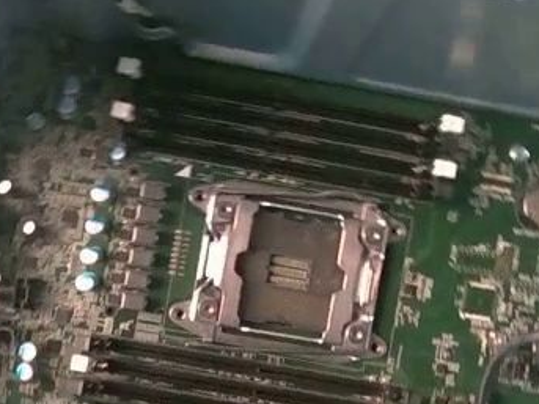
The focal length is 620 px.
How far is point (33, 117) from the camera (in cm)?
29.3
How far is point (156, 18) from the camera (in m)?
0.259
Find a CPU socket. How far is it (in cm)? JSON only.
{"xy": [291, 258], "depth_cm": 29.1}
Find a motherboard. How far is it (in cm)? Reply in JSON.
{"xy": [249, 286], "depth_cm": 29.0}
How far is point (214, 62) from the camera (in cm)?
29.4
